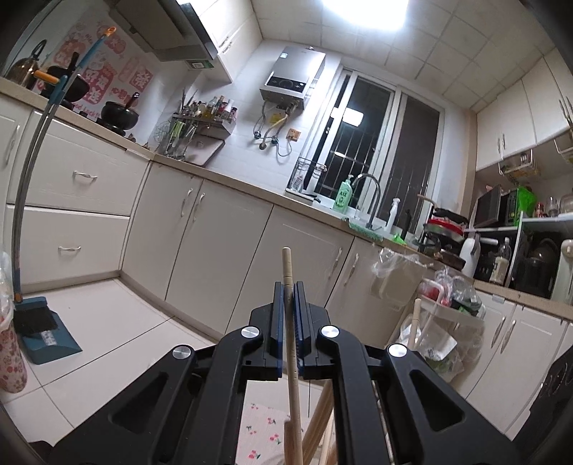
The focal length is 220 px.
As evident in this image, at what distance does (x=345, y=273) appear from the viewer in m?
0.948

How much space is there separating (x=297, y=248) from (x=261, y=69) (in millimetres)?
1704

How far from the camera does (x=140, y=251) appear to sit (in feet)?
3.561

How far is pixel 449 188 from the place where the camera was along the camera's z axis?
148.0 centimetres

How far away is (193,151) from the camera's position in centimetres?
151.9

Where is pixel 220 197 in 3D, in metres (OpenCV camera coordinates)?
(-0.308, -0.172, 1.024)

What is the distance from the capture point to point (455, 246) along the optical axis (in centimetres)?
109.5

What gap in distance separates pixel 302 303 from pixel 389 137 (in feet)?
6.733

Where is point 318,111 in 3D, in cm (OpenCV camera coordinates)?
(27.5, -99.8, 160.8)

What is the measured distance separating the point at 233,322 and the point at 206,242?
0.413 metres

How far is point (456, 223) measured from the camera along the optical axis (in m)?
1.167

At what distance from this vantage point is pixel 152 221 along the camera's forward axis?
1.072 m

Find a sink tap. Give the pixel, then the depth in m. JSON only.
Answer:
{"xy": [378, 195], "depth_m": 1.555}

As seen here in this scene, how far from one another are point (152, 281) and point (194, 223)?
45.2cm

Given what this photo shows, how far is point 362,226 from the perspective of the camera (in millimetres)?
956

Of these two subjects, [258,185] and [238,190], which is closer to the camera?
[238,190]

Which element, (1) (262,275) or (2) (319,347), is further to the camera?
(1) (262,275)

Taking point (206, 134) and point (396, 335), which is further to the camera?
point (206, 134)

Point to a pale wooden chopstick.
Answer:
(291, 322)
